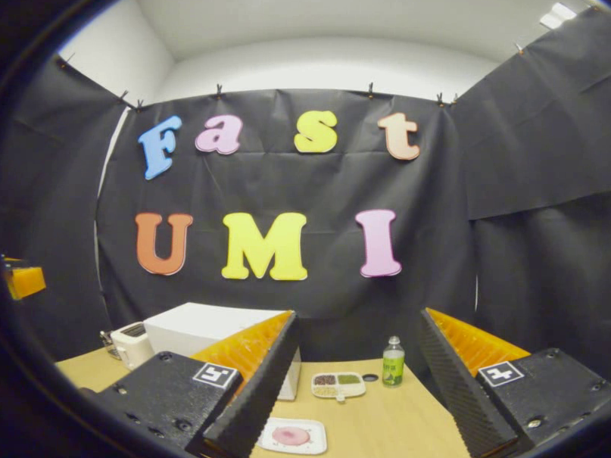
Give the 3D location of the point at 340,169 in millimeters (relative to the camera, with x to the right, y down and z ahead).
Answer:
(140, -282, 972)

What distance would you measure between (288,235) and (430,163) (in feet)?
2.281

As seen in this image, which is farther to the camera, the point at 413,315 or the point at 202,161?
the point at 202,161

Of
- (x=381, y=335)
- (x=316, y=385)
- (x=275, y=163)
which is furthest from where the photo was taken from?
(x=275, y=163)

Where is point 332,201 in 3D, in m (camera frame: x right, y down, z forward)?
(0.107, -0.122, 0.949)

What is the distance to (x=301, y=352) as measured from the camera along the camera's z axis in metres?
0.855

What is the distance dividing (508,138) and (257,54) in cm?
142.4

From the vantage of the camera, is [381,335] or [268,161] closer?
[381,335]

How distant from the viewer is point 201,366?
0.257 feet

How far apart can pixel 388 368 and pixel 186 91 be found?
161.0 cm

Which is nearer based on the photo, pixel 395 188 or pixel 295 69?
pixel 395 188

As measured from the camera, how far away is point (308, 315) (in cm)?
87.9

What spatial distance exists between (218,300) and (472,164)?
4.169 ft

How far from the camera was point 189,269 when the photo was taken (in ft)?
3.150

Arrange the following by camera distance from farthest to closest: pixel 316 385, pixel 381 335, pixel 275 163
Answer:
pixel 275 163 → pixel 381 335 → pixel 316 385

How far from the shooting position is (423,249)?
0.882 meters

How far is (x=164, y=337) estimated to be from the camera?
56.0 centimetres

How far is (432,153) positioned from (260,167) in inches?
29.91

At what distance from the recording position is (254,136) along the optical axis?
1.009 meters

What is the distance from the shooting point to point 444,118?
94.9cm

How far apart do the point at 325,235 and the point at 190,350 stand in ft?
2.213

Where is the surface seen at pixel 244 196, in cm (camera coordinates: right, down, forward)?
(-26.0, -15.0, 98.6)

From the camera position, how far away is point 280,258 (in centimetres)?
93.4
